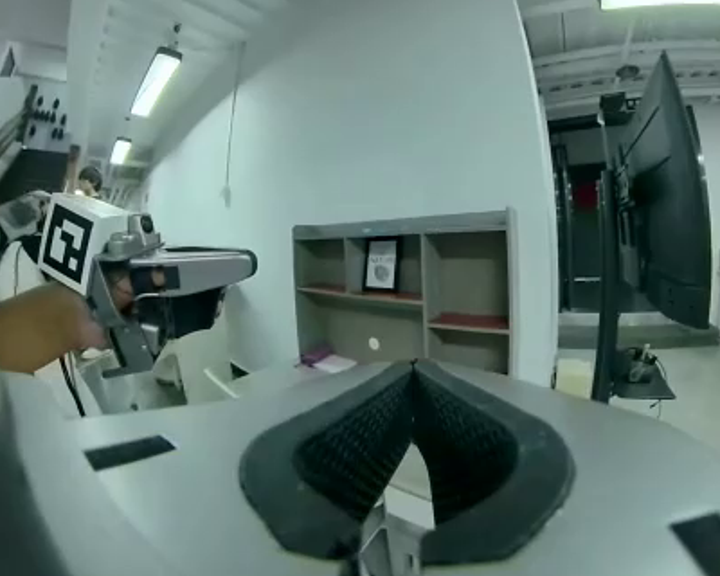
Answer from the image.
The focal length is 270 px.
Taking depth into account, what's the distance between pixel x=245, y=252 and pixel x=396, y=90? 99.1 cm.
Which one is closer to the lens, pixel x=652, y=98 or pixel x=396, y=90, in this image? Pixel x=652, y=98.
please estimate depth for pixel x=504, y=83 62.4 cm.
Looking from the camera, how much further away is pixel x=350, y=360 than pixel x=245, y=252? 98.0 cm.
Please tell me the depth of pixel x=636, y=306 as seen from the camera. 203.3 cm.
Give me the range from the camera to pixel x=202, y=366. 145.5 cm.
